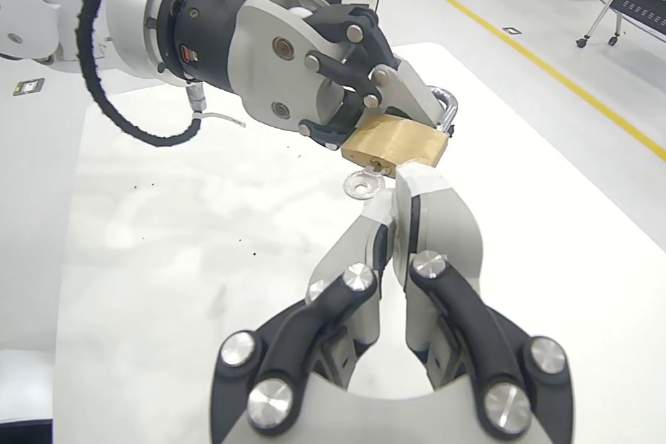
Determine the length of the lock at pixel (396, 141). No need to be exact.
0.05 metres

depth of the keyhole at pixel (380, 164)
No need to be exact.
0.16 metres

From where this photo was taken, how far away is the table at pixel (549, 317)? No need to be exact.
0.30 metres

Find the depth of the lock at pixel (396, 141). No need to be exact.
0.16 metres

